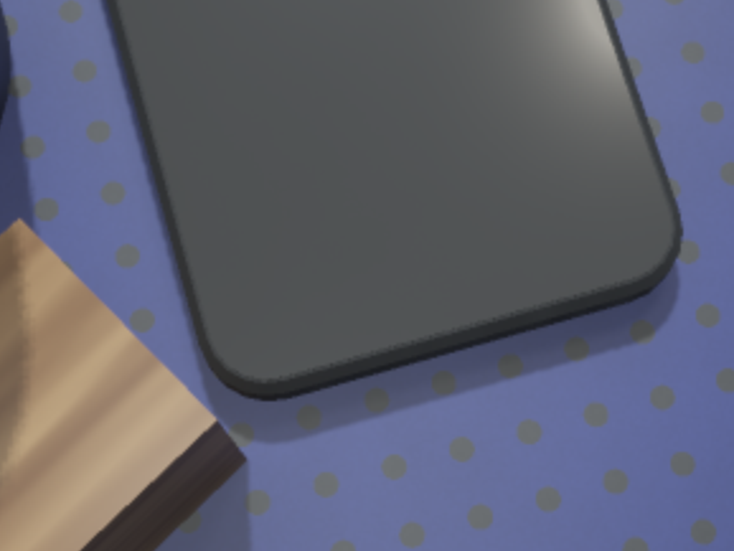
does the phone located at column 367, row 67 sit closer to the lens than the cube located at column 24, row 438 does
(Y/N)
N.

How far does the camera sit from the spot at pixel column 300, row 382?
19.1 cm.

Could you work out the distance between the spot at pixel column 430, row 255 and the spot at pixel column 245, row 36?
4.4 cm.

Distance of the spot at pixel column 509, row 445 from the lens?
19.5 cm.

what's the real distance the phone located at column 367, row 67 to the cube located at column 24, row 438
7.8 cm.

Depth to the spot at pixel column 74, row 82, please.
21.2 cm.

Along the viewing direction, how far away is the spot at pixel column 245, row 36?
20.4 cm.

